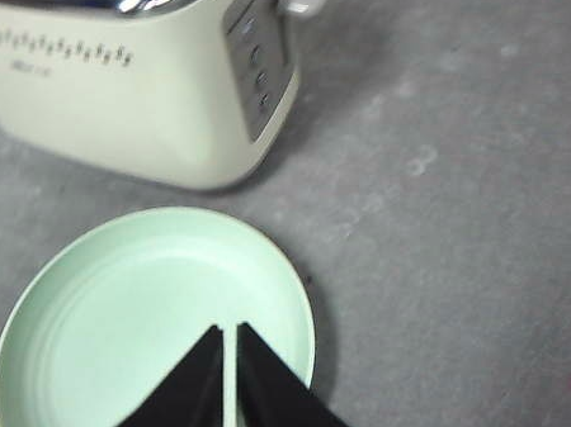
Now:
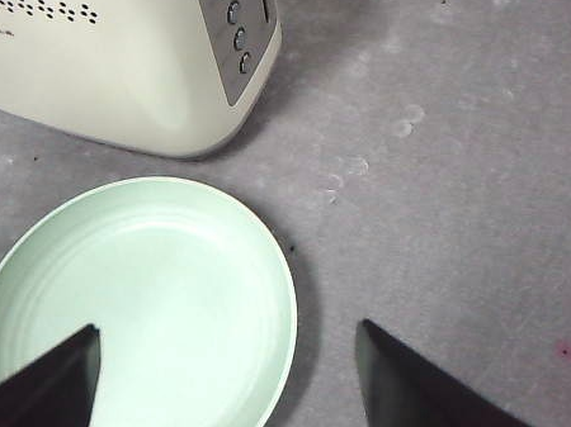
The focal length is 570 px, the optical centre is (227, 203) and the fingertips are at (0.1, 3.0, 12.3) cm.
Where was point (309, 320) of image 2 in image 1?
[326, 349]
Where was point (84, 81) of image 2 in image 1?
[113, 118]
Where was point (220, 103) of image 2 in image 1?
[241, 140]
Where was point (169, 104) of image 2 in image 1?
[193, 141]
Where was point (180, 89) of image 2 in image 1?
[204, 126]
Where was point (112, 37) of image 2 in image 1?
[143, 78]
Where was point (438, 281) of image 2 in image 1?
[452, 315]
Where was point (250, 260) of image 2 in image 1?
[269, 289]
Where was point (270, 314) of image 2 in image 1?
[288, 342]
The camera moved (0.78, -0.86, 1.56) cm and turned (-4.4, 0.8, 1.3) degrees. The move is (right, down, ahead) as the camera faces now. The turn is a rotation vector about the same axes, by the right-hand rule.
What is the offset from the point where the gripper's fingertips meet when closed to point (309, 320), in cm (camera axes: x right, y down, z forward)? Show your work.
Match in image 1: (326, 349)
Lens distortion: small
Corrected for the turn = (326, 349) rotated by (4.4, -0.8, -1.3) degrees = (319, 301)
Parallax in y = 301 - 320 = -19 px
Pixels from centre = 301 - 203 = 98 px
Depth = (focal length * move down - pixels from centre * move ahead) / parallax = (570 * (-0.86) - 98 * 1.56) / (-19) = (-490.2 - 152.88) / (-19) = -643.08 / (-19) = 33.8 cm
Right of the camera = (x - centre x) * depth / focal length = (309 - 227) * 33.8 / 570 = 4.9 cm
Down from the camera = (y - centre y) * depth / focal length = (320 - 203) * 33.8 / 570 = 6.9 cm
Offset = (right, down, depth) - fingertips = (4.9, 6.9, 33.8) - (0.1, 3.0, 12.3) = (4.8, 3.9, 21.5) cm
Between the fingers? no
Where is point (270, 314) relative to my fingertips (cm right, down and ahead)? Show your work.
Match in image 1: (288, 342)
Lens distortion: small
Corrected for the turn = (288, 342) rotated by (4.4, -0.8, -1.3) degrees = (282, 295)
Parallax in y = 295 - 314 = -19 px
Pixels from centre = 295 - 203 = 92 px
Depth = (focal length * move down - pixels from centre * move ahead) / parallax = (570 * (-0.86) - 92 * 1.56) / (-19) = (-490.2 - 143.52) / (-19) = -633.72 / (-19) = 33.4 cm
Right of the camera = (x - centre x) * depth / focal length = (270 - 227) * 33.4 / 570 = 2.5 cm
Down from the camera = (y - centre y) * depth / focal length = (314 - 203) * 33.4 / 570 = 6.5 cm
Offset = (right, down, depth) - fingertips = (2.5, 6.5, 33.4) - (0.1, 3.0, 12.3) = (2.4, 3.5, 21.1) cm
Between the fingers? no
